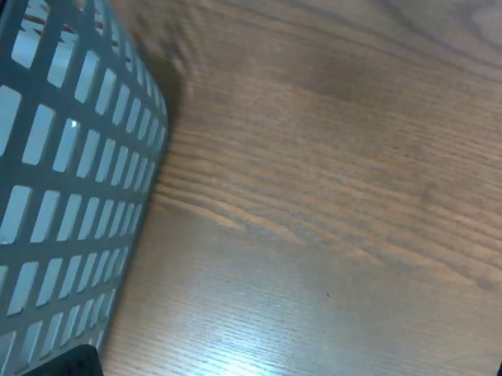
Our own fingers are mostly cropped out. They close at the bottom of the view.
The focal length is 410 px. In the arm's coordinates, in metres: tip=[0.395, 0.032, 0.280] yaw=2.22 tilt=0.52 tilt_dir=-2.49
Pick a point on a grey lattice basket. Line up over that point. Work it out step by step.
Grey lattice basket: at (22, 166)
Where the gripper would land: (295, 281)
Offset right in the image ≈ -0.119 m
Offset up in the image ≈ 0.064 m
Image right, in the arm's axes = (cos(yaw), sin(yaw)) = (cos(2.22), sin(2.22)) = (-0.605, 0.797)
Image up, in the arm's axes = (-sin(yaw), cos(yaw)) = (-0.797, -0.605)
Move = offset right × image right + offset up × image up = -0.119 × (-0.605, 0.797) + 0.064 × (-0.797, -0.605) = (0.021, -0.134) m
Goal = tip + move = (0.395, 0.032) + (0.021, -0.134) = (0.416, -0.102) m
Length of the move = √(0.021² + (-0.134)²) = 0.136 m
Lined up before moving (within 0.02 m)? 0.136 ≥ 0.02, so no
